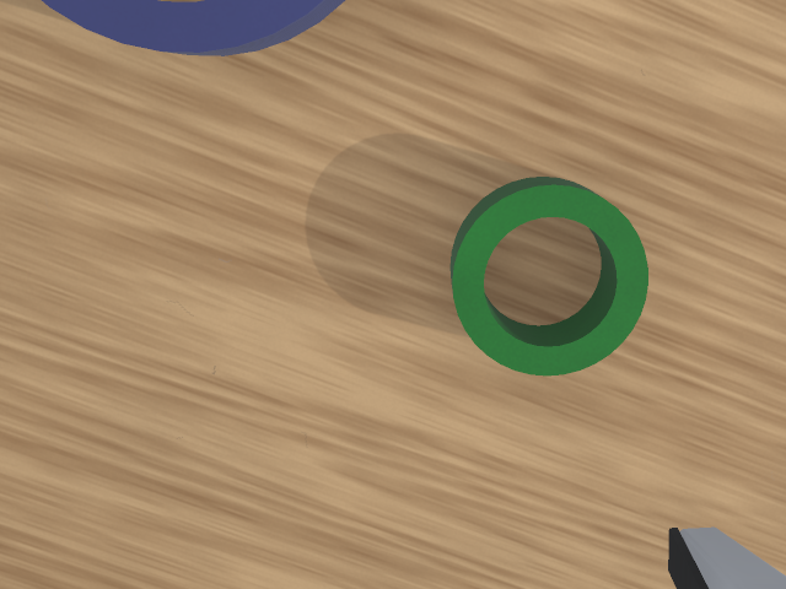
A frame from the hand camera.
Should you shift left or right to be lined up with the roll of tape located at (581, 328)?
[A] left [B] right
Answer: [B] right
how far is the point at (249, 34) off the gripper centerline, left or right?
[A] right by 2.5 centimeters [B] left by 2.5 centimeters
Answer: [B] left by 2.5 centimeters
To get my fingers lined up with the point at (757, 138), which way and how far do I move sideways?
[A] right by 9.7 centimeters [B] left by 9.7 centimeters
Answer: [A] right by 9.7 centimeters
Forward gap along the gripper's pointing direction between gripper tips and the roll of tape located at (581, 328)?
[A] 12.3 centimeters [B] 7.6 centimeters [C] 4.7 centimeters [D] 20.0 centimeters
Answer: [A] 12.3 centimeters
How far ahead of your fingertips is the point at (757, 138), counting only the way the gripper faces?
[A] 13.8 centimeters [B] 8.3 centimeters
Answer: [A] 13.8 centimeters
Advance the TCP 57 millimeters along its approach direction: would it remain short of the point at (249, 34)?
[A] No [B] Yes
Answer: [B] Yes
